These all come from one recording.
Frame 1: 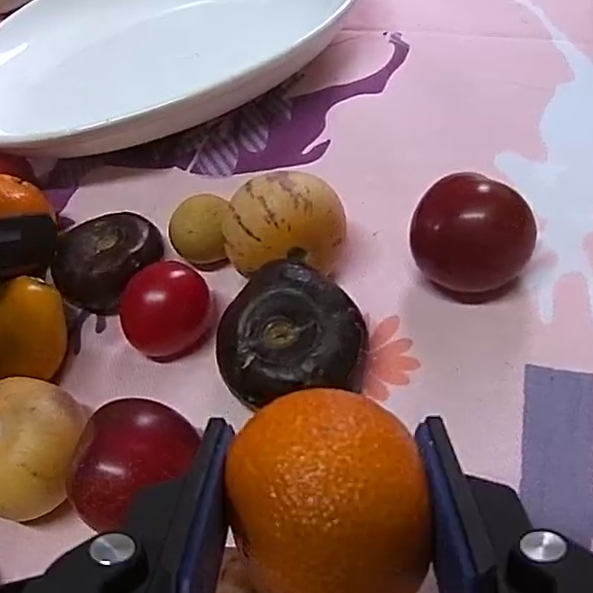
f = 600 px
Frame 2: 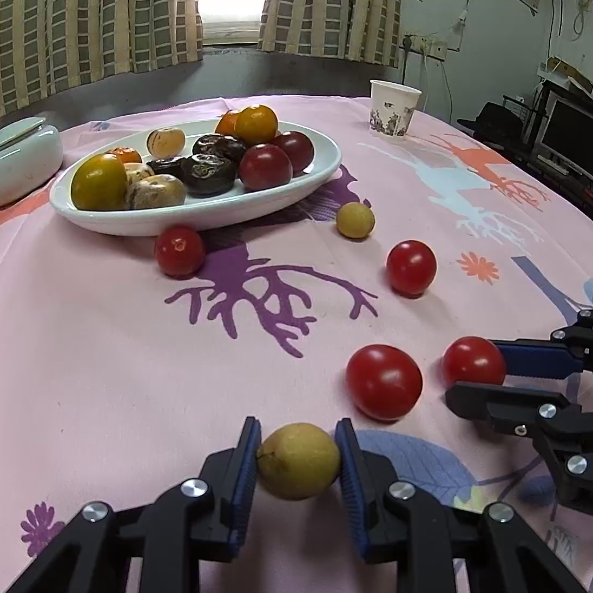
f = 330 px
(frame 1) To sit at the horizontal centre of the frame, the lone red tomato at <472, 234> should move left.
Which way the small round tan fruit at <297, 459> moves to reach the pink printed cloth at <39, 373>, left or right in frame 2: left.
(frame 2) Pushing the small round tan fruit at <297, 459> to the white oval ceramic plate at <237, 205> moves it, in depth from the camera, farther
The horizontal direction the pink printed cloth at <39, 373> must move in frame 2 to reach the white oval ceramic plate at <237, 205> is right.
